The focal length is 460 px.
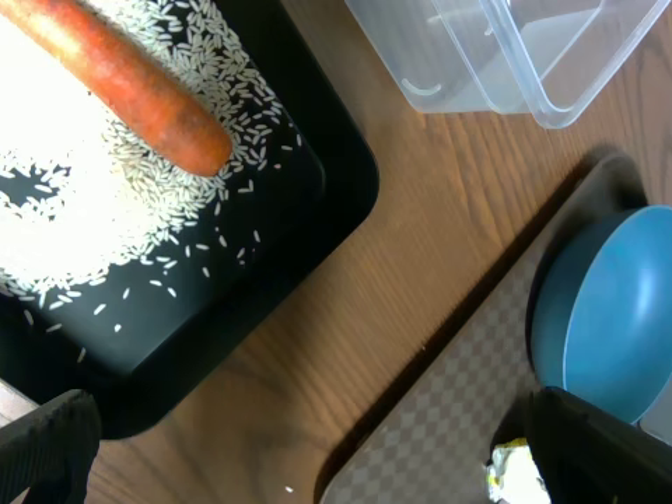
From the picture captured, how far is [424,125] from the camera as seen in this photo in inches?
11.85

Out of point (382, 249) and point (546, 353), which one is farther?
point (546, 353)

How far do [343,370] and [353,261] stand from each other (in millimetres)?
74

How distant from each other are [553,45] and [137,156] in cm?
23.7

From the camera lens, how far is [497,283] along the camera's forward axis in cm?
36.8

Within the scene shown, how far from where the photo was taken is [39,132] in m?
0.188

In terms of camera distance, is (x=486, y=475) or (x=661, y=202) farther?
(x=661, y=202)

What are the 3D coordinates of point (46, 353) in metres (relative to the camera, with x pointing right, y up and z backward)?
(-0.134, -0.047, -0.203)

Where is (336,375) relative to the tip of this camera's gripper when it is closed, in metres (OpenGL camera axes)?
(0.006, -0.048, -0.207)

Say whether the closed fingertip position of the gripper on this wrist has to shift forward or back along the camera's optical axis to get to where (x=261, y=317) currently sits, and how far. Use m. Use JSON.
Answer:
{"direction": "forward", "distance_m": 0.123}

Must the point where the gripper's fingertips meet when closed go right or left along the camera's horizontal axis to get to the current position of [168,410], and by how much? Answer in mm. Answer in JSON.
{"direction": "left", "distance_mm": 69}

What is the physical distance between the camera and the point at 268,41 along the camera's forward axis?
221 mm

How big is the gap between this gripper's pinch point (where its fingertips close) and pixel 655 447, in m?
0.059

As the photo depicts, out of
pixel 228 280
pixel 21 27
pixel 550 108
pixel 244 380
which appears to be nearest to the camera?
pixel 21 27

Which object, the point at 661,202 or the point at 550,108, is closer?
the point at 550,108

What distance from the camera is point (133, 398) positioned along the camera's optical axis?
0.213 m

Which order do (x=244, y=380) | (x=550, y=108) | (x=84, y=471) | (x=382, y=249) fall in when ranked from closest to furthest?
1. (x=84, y=471)
2. (x=550, y=108)
3. (x=244, y=380)
4. (x=382, y=249)

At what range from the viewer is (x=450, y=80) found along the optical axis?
0.247 meters

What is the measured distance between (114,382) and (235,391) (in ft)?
0.230

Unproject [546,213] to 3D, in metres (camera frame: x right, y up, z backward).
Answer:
(0.174, 0.032, -0.384)

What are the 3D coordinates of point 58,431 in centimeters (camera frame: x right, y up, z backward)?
(-5.0, -3.2, -7.8)

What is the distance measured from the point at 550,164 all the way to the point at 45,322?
368 mm

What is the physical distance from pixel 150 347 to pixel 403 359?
178 mm

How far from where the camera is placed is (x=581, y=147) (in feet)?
1.285

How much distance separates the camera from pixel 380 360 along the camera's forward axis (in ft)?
1.047

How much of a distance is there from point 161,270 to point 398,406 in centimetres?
19.5

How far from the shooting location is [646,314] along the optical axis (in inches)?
17.77
